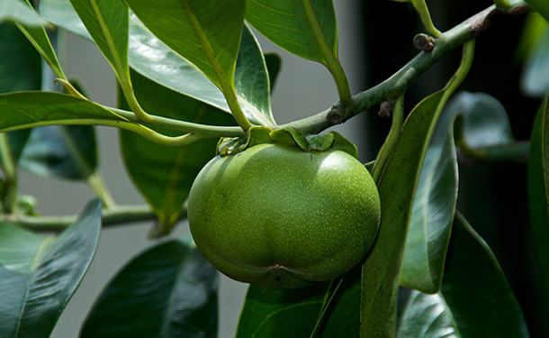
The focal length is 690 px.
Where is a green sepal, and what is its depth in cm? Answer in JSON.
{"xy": [287, 140], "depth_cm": 24.2}
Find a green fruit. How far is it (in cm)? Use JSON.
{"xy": [283, 215], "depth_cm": 22.3}
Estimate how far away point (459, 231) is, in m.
0.324
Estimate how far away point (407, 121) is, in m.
0.267
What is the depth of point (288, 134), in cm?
24.2
